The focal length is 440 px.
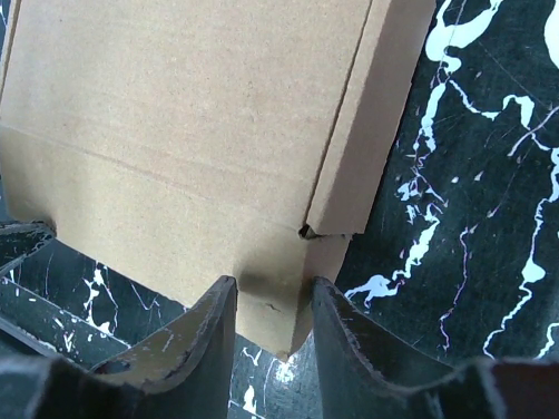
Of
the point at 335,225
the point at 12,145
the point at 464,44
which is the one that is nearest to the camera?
the point at 335,225

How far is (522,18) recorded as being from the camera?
0.520ft

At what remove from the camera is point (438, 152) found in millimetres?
170

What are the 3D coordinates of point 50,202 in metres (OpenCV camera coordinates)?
(-0.105, -0.003, 0.200)

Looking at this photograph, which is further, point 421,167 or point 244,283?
point 421,167

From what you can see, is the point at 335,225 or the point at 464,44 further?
the point at 464,44

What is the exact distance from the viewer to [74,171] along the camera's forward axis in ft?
0.62

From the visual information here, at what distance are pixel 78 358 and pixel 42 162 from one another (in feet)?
0.47

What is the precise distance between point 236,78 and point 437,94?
79mm

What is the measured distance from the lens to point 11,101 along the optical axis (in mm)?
206

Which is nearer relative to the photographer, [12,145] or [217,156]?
[217,156]

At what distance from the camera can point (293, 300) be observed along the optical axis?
0.14m

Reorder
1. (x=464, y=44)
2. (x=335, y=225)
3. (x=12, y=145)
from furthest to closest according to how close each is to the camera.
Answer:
(x=12, y=145), (x=464, y=44), (x=335, y=225)

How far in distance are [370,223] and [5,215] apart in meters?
0.25

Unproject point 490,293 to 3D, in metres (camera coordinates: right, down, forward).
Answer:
(0.078, 0.031, 0.160)

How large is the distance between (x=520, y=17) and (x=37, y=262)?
0.946 ft

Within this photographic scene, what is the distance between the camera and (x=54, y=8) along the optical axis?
0.19 meters

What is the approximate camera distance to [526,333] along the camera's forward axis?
154 mm

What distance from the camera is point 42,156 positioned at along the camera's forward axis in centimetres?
19.7

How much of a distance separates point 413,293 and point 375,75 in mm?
87

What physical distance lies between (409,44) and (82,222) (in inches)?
5.89

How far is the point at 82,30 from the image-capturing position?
184mm

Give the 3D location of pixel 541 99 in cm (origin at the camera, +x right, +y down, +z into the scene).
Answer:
(9.3, -3.9, 15.5)
